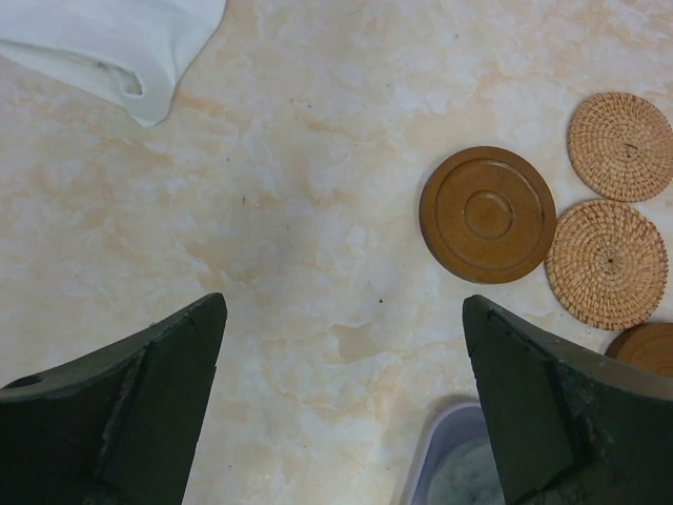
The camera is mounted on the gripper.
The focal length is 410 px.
- What is the depth gap between the gripper fingertips and the tan woven coaster located at 620,137, along the approach direction only?
[A] 4.3 inches
[B] 8.7 inches
- B
- how far left-right is the wooden coaster located at 487,216 relative to the hand
[A] 4.4 inches left
[B] 4.4 inches right
- B
- need to line the fingers up with the tan woven coaster located at 620,137, which way, left or right?
[A] left
[B] right
- B
